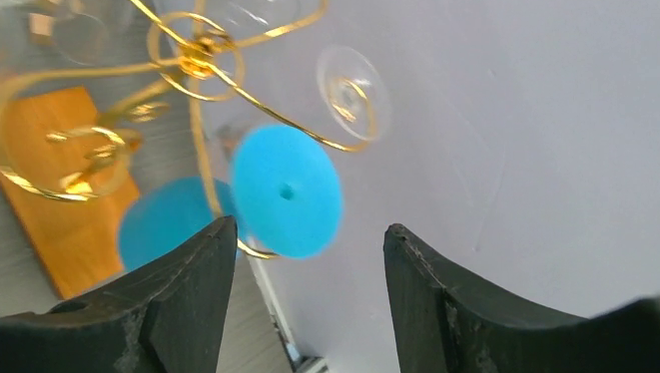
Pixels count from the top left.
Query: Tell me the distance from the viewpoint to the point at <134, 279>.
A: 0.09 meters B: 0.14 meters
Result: A
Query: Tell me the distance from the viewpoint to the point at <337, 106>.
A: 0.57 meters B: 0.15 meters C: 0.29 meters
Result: C
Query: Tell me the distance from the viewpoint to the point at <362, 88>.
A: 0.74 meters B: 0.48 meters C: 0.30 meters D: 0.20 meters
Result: C
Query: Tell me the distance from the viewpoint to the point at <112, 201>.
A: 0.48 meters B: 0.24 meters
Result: A
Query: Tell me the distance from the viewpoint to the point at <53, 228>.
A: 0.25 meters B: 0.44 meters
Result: B
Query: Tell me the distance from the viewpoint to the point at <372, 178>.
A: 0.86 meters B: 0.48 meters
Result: B
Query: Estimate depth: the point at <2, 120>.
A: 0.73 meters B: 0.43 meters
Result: B
